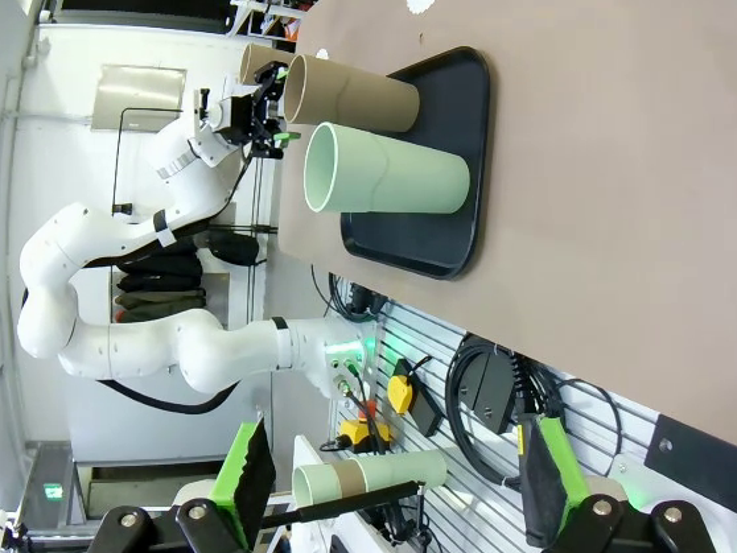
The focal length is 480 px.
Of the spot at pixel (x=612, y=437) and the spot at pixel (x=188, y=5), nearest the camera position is the spot at pixel (x=612, y=437).
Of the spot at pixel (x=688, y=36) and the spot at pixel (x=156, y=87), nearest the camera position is the spot at pixel (x=688, y=36).
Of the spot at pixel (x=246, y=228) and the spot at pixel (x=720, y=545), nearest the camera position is the spot at pixel (x=720, y=545).
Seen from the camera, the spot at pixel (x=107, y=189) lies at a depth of 3.66 meters.
